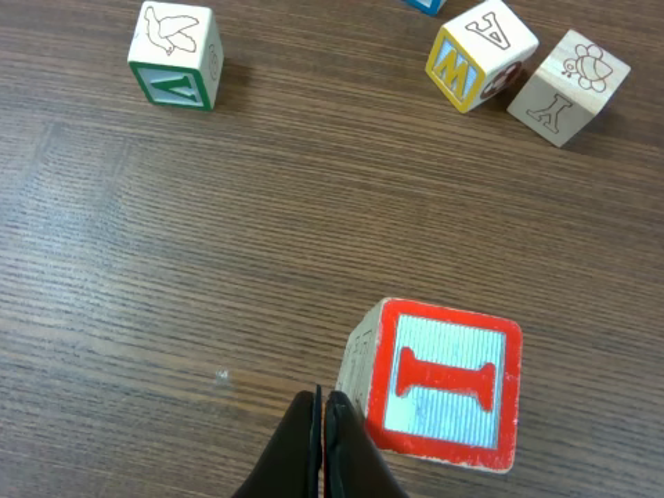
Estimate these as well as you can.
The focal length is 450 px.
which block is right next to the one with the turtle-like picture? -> the yellow-edged one
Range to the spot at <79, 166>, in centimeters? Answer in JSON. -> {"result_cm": 19.4}
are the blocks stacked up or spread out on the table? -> They're spread out on the table.
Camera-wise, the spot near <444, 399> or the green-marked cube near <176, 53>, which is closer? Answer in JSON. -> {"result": "spot near <444, 399>"}
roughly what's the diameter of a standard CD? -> about 12 cm
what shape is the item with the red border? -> a cube
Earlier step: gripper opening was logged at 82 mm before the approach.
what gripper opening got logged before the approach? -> 82 mm
